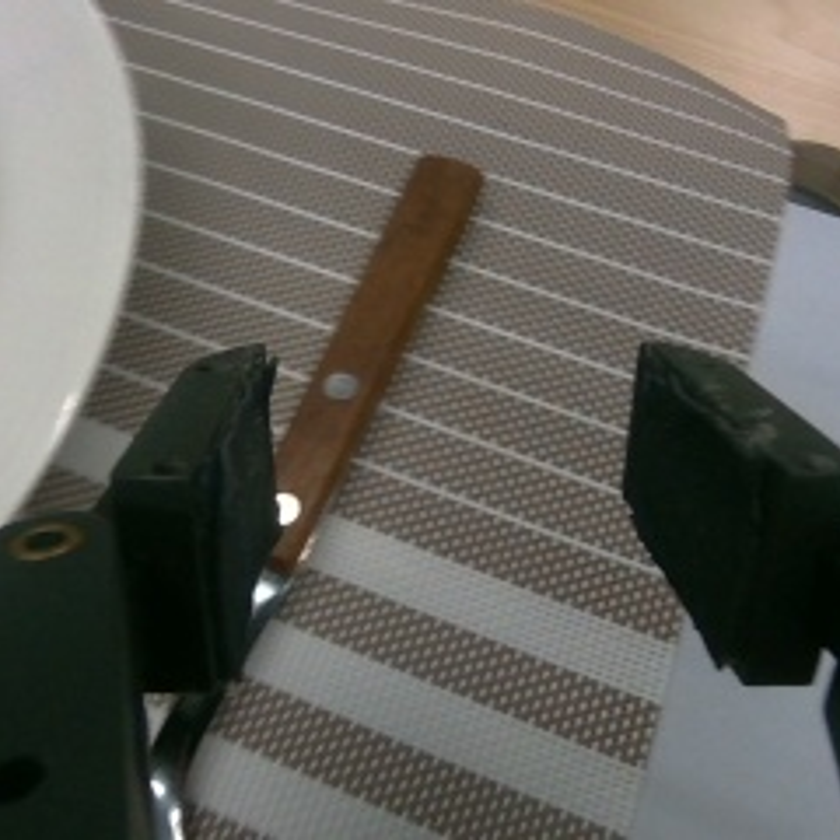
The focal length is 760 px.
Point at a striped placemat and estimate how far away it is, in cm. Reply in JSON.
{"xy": [442, 708], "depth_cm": 13.9}
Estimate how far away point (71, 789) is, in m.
0.049
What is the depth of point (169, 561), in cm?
7.7
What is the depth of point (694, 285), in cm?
17.1
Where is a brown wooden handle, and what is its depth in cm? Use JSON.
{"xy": [428, 222], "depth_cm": 16.7}
